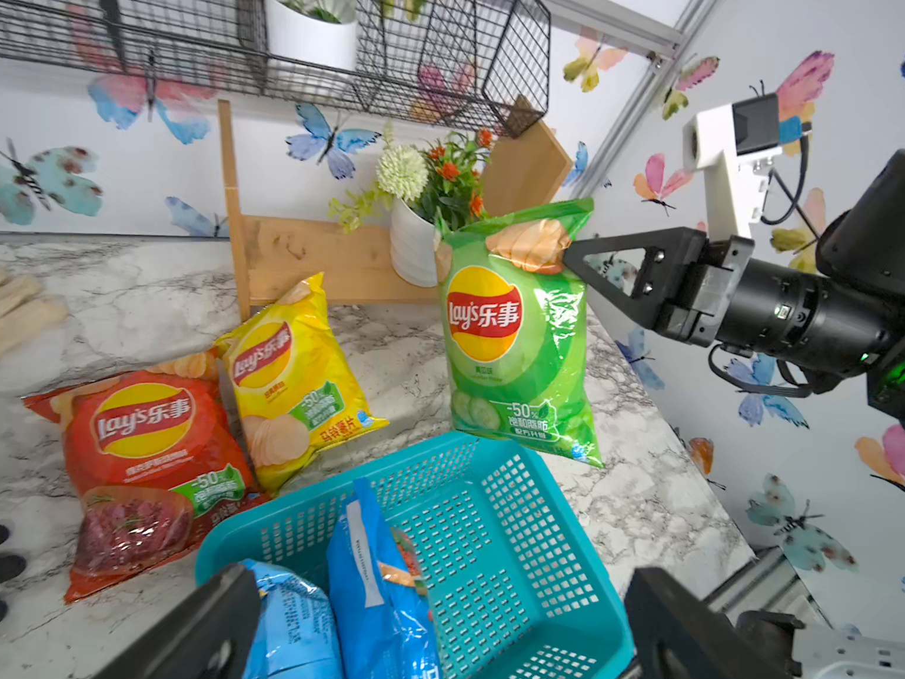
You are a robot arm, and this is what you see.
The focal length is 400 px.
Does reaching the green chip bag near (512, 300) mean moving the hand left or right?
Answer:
Confirmed: right.
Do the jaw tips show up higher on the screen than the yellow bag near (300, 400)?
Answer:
No.
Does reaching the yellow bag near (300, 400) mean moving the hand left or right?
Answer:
Confirmed: left.
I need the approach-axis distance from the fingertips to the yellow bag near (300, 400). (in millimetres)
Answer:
285 millimetres forward.
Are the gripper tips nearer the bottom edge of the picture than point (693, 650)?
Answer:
No.
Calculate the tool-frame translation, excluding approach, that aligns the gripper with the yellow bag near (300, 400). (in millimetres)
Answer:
Go 145 millimetres left and 132 millimetres down.
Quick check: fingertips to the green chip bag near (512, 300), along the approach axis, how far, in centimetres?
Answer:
About 21.8 centimetres along the axis.
